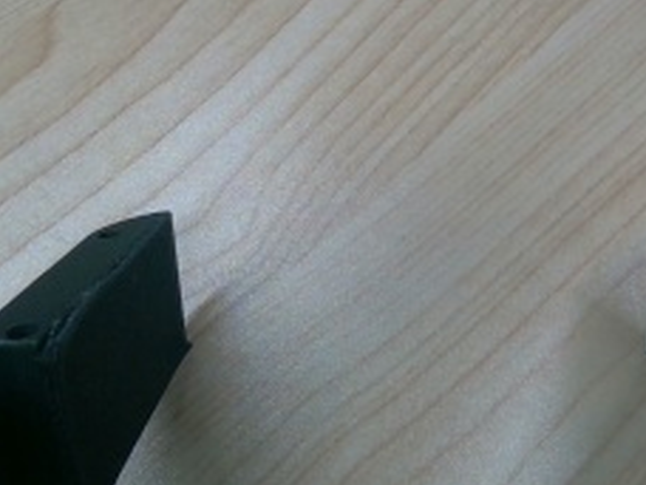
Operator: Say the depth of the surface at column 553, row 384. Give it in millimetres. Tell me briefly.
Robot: The surface at column 553, row 384 sits about 98 mm away.
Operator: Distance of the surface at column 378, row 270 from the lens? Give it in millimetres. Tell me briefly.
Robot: Maybe 109 mm.
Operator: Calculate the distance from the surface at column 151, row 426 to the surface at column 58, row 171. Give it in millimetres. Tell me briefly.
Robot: 54 mm or so.
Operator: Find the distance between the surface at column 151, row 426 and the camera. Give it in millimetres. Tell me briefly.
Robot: About 100 mm.
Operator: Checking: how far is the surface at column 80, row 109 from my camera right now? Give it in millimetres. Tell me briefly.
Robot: Estimated at 129 mm.
